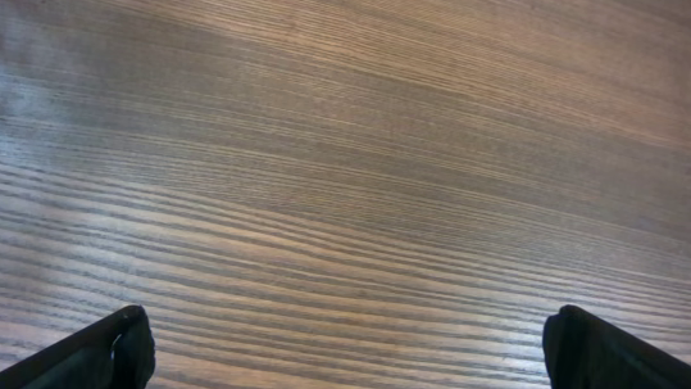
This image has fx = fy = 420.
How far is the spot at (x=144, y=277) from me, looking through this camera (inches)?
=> 9.8
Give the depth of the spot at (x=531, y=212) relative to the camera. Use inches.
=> 12.5
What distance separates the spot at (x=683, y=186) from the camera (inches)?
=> 14.2
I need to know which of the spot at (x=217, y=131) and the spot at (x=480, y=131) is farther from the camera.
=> spot at (x=480, y=131)
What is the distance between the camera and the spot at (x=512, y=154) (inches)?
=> 12.9
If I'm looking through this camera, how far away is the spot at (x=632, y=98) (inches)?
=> 14.7
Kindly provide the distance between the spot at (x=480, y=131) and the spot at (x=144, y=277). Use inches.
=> 10.2
